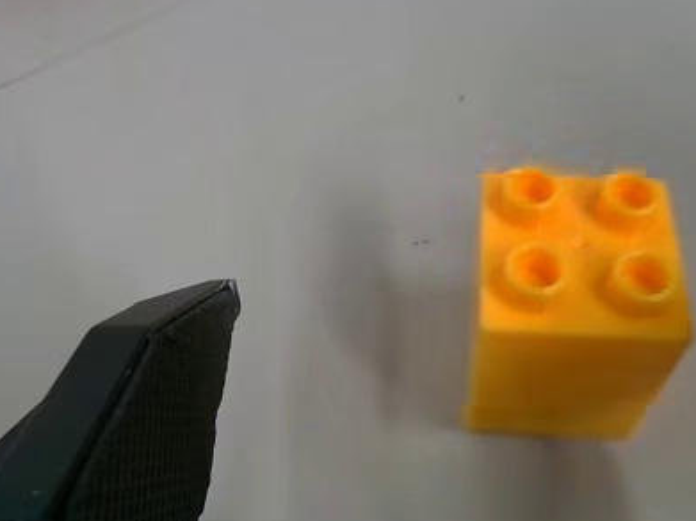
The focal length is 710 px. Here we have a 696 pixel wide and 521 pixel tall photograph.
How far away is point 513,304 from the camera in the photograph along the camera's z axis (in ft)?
0.325

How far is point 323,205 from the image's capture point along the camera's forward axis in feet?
0.537

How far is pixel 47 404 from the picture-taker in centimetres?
6.7

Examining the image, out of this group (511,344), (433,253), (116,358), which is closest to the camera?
(116,358)

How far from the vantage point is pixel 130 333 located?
0.075 metres

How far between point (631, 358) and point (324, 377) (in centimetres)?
6.1

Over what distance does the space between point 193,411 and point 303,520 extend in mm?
50

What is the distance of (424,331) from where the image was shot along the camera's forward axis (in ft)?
0.472

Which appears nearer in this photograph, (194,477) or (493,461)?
(194,477)

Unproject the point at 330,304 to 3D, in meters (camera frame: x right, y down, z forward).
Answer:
(-0.003, 0.009, 0.149)

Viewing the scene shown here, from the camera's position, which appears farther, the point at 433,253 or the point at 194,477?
the point at 433,253

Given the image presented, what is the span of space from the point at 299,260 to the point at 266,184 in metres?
0.024

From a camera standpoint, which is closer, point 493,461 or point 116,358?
point 116,358

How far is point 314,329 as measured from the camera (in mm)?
145

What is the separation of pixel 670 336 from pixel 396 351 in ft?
0.195

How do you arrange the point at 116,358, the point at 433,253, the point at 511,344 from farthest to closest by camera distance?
1. the point at 433,253
2. the point at 511,344
3. the point at 116,358

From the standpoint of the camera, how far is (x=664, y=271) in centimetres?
9.8

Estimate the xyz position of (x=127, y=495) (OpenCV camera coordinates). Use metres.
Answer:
(-0.020, 0.022, 0.066)

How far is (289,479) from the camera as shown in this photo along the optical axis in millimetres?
127

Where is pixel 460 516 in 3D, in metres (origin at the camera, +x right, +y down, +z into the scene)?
(0.020, 0.046, 0.123)

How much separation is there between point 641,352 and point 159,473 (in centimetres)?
6.7

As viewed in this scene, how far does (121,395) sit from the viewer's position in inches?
2.67
